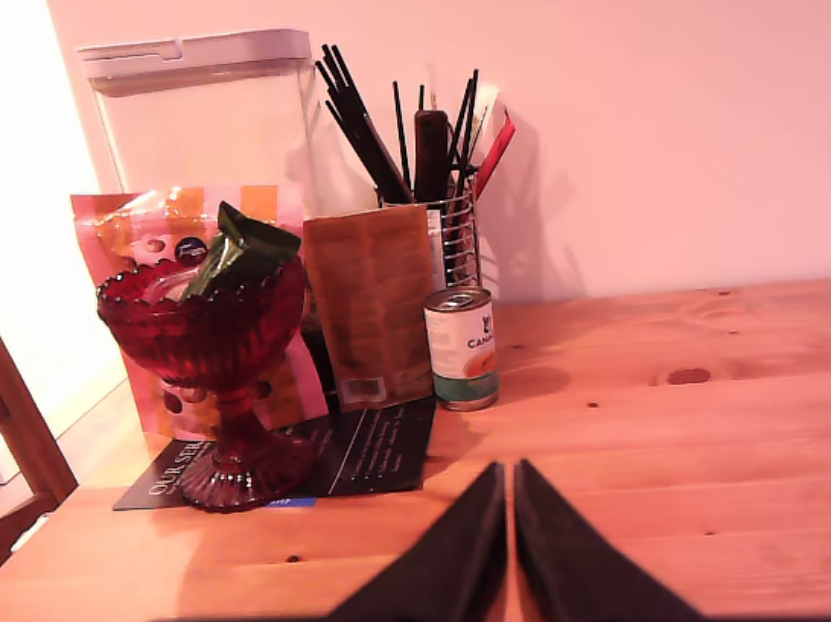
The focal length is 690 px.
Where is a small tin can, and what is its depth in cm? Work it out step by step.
Pixel: (460, 309)
Edges: (456, 286), (468, 409)
Size in the image = sqrt((468 - 456)^2 + (409 - 286)^2) = 124 px
Actual size: about 9.9 cm
Depth = focal length * actual size / size in the image = 690 * 9.9 / 124 = 55.1 cm
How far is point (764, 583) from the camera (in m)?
0.347
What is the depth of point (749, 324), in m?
0.673
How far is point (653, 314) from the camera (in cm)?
72.5
